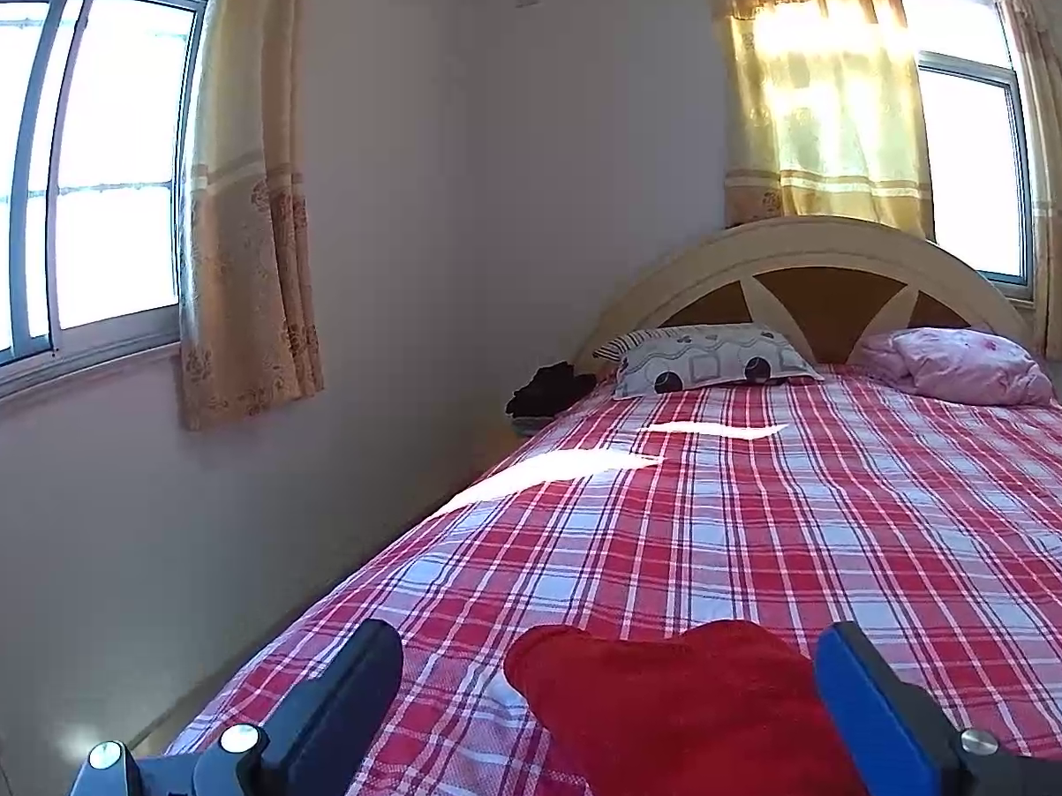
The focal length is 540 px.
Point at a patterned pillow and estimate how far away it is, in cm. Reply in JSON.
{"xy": [710, 360], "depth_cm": 149.6}
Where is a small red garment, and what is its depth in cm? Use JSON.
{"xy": [707, 774], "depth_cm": 27.4}
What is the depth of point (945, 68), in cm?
136.9
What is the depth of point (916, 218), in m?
1.607
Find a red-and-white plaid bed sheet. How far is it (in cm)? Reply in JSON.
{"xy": [908, 499], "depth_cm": 72.5}
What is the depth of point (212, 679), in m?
1.032
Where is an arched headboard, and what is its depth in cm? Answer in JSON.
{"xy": [812, 264], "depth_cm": 173.6}
